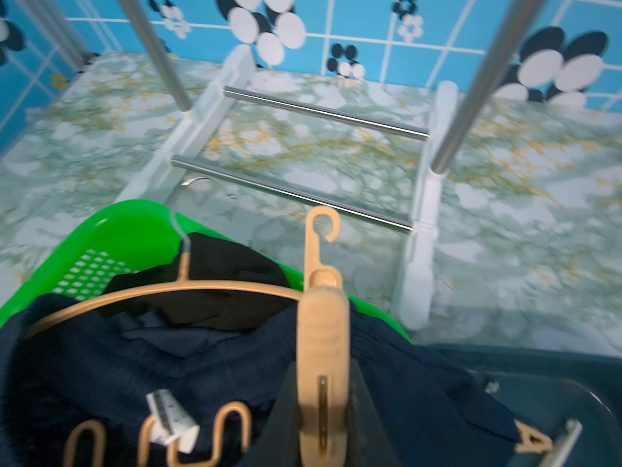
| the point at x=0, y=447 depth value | 5.4 inches. |
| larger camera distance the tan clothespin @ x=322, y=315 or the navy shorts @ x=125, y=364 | The navy shorts. |
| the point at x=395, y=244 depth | 14.3 inches. |
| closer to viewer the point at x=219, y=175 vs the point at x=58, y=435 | The point at x=58, y=435. |
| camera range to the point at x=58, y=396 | 7.0 inches. |
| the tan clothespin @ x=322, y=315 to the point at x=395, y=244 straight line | 12.4 inches. |
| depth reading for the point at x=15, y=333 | 6.6 inches. |
